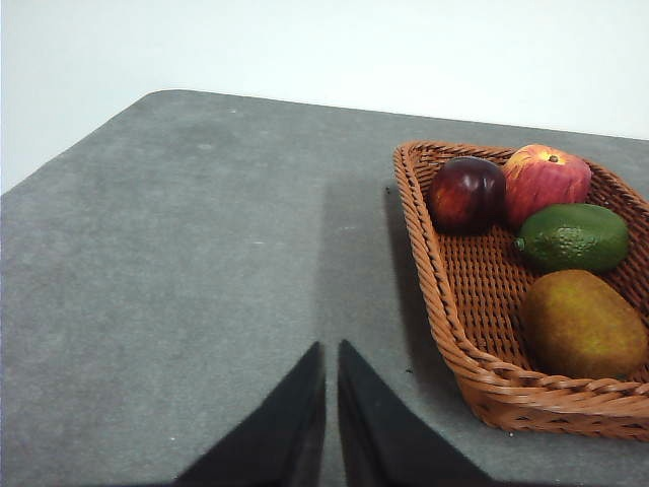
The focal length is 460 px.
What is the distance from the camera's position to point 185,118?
59.7 cm

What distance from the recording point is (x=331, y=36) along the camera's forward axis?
645 millimetres

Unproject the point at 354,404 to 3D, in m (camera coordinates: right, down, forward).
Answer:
(0.004, 0.032, 0.092)

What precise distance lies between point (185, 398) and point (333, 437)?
7.9cm

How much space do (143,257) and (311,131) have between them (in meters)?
0.327

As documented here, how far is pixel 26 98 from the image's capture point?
27.28 inches

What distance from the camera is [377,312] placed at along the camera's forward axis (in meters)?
0.310

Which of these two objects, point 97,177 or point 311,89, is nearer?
point 97,177

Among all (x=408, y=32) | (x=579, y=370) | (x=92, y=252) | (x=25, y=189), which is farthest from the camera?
(x=408, y=32)

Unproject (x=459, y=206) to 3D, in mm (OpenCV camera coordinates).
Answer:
(101, -30, 363)

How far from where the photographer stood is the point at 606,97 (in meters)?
0.690

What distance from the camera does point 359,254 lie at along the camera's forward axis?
14.50 inches

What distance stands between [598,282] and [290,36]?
535 millimetres

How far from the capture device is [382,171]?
512 mm

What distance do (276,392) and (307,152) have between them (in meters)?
0.464

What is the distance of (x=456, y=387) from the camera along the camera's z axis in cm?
26.2

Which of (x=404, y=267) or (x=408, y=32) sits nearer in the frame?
(x=404, y=267)

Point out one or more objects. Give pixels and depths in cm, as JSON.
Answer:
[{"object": "golden oval fruit", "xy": [583, 323], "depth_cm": 24.3}, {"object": "dark purple fruit", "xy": [466, 194], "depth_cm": 36.0}, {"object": "green fruit", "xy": [573, 236], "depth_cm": 32.2}, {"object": "red fruit", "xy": [547, 182], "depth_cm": 35.9}]
